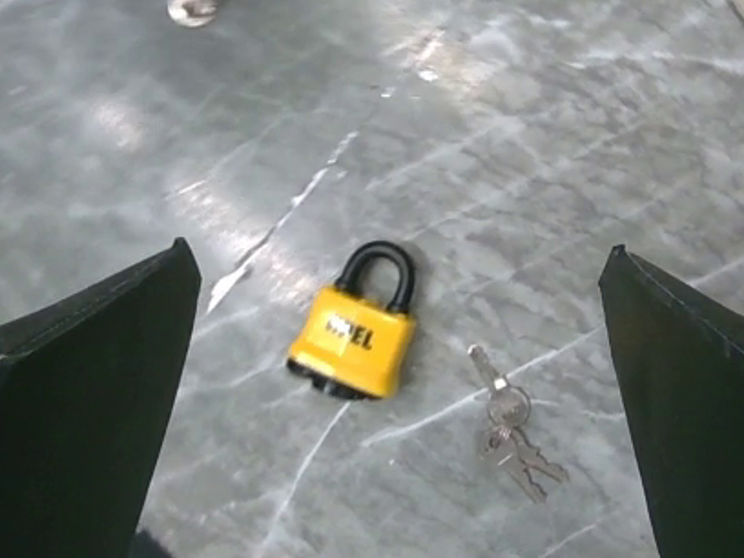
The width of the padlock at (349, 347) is 44 millimeters.
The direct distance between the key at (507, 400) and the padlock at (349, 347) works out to 77 millimeters.
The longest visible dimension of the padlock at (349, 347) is 69 millimeters.
